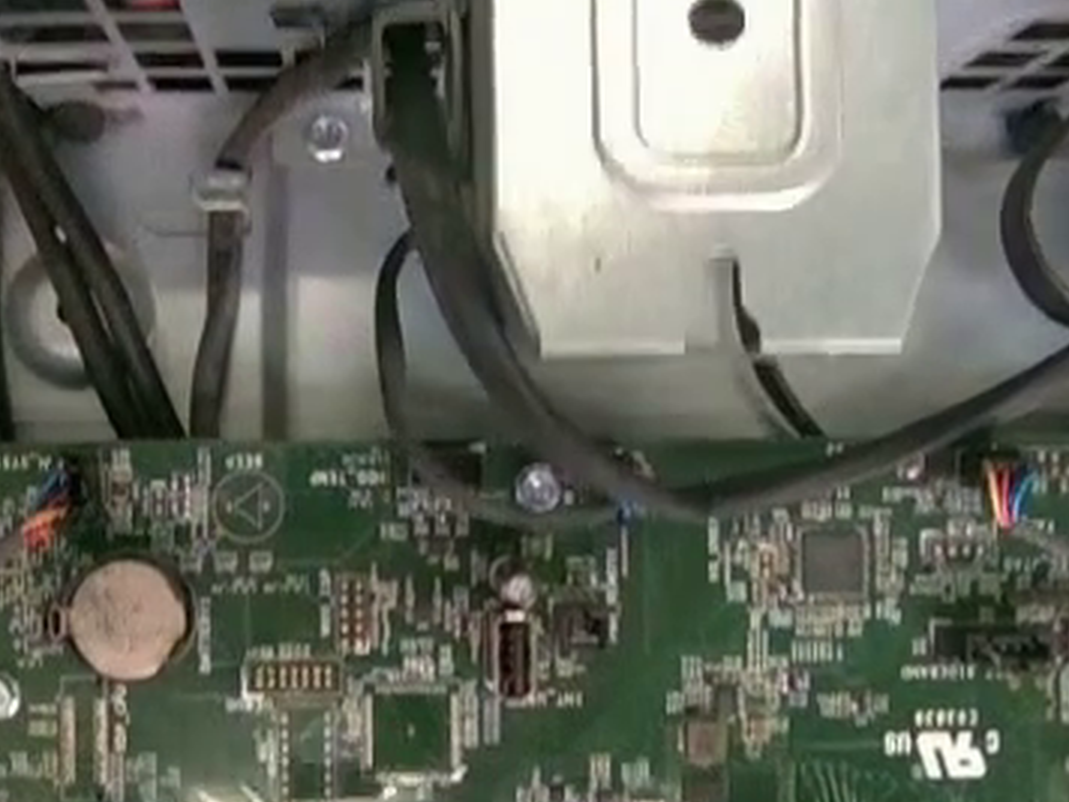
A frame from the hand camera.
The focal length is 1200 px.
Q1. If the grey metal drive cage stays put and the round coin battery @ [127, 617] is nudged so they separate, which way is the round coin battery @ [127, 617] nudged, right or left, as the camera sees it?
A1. left

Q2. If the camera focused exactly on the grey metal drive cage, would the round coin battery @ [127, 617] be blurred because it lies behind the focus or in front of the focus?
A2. behind the focus

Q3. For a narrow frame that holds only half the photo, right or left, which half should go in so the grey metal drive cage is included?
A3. right

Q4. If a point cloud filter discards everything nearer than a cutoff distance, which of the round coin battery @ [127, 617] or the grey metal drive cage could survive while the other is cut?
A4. the round coin battery

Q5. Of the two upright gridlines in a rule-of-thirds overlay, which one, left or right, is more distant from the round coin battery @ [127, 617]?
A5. right

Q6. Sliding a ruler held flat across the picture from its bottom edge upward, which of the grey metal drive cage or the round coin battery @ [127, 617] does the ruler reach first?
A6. the round coin battery

